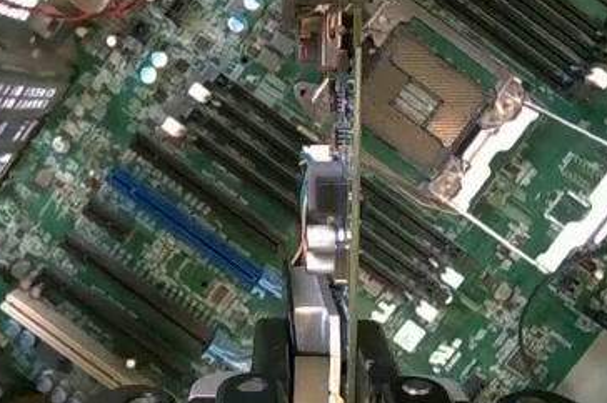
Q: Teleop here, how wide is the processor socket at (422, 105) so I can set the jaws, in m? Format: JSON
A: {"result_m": 0.059}
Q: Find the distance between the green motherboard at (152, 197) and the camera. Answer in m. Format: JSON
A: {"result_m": 0.321}
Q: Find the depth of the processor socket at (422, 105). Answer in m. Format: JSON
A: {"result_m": 0.317}
